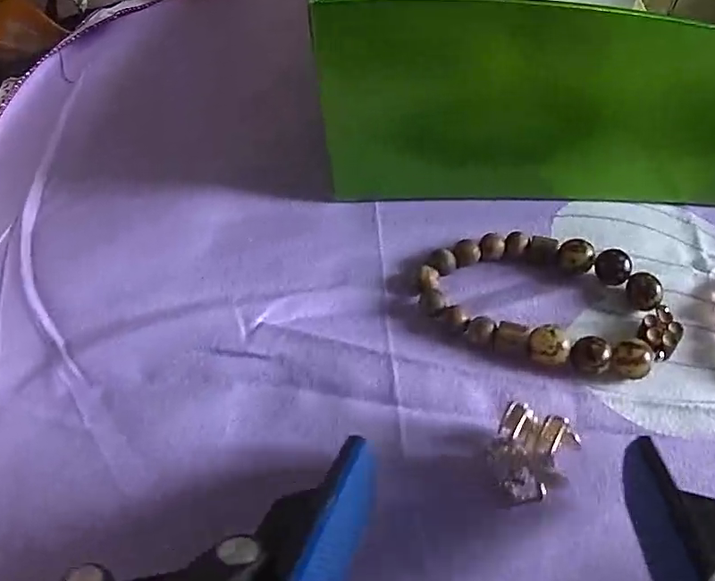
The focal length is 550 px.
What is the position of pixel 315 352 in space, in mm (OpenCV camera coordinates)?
(-12, 17, 150)

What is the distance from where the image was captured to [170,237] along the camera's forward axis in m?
0.181

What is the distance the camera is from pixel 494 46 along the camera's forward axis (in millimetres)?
130

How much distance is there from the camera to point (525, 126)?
5.92 inches

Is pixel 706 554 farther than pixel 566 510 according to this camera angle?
No

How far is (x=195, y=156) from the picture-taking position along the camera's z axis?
0.205m

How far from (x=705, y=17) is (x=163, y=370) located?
29.1cm

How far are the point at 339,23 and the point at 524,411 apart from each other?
106mm

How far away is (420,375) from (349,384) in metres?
0.019

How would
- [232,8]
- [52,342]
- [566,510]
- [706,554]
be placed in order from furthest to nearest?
[232,8], [52,342], [566,510], [706,554]

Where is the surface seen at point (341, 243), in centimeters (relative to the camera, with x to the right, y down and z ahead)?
(-0.5, -1.5, 17.2)

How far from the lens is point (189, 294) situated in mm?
166

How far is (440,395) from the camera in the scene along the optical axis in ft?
0.456

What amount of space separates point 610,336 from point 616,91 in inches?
2.79

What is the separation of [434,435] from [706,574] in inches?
3.09

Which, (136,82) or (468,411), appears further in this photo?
(136,82)

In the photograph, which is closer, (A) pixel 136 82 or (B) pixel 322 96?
(B) pixel 322 96

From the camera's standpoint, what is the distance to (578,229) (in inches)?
6.56

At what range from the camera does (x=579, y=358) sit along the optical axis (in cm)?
13.5

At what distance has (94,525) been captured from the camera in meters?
0.127

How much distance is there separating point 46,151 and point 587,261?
0.775ft

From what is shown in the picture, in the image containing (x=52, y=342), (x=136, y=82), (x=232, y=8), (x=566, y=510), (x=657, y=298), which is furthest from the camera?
(x=232, y=8)

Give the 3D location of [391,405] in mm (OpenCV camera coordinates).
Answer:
(8, 29, 139)
